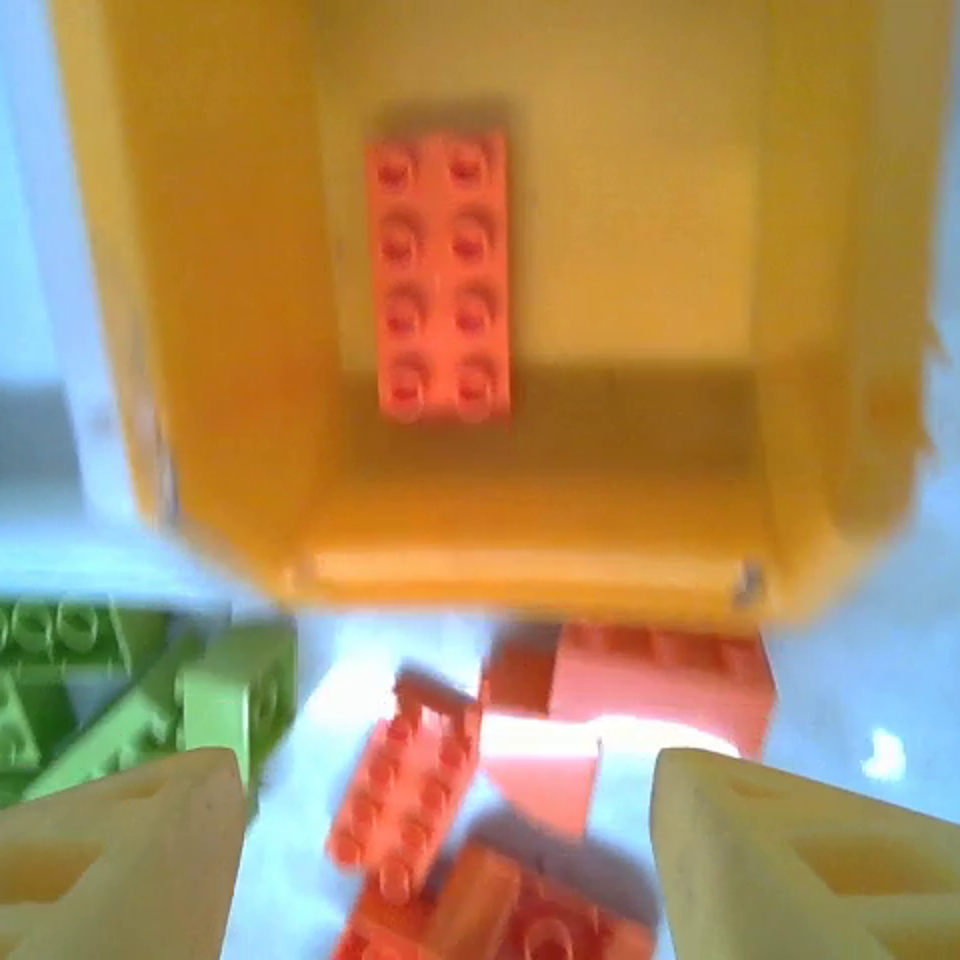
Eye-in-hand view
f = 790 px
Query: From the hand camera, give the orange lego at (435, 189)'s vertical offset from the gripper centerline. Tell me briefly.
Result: That's 2.2 inches up, gripper frame.
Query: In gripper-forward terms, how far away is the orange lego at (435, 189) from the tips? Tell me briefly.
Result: It's 4.5 inches.
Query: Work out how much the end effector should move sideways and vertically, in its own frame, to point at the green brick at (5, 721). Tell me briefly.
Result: Move the gripper 5.4 inches left and 3.9 inches down.
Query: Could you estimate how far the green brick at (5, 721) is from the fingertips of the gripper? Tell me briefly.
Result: The gap is 8.1 inches.
